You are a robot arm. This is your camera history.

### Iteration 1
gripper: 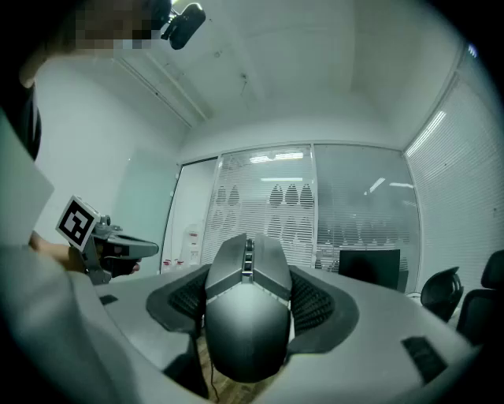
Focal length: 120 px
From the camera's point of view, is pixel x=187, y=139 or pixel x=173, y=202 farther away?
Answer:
pixel x=187, y=139
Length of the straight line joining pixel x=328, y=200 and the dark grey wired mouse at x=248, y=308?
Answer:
122 centimeters
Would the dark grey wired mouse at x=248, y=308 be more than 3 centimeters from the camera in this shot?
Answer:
yes
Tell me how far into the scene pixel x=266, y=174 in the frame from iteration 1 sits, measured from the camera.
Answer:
134 centimeters
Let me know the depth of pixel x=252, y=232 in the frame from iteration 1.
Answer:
123 centimeters

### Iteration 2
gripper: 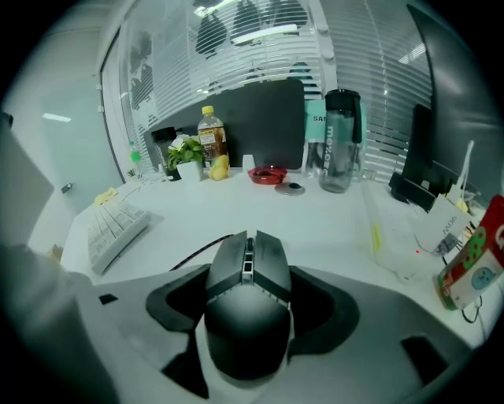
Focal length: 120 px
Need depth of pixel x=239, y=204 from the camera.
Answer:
22 centimeters
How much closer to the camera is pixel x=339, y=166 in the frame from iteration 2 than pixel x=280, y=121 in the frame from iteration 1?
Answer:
124 centimeters
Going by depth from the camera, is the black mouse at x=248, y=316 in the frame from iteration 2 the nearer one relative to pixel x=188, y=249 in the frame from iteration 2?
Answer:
yes
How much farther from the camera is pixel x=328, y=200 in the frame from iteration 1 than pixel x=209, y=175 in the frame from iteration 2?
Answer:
69 centimeters
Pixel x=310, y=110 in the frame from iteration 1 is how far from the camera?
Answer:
133 centimeters
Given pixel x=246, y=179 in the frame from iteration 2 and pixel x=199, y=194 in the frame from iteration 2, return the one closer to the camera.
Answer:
pixel x=199, y=194 in the frame from iteration 2
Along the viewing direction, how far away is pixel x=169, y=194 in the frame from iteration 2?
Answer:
29 centimeters
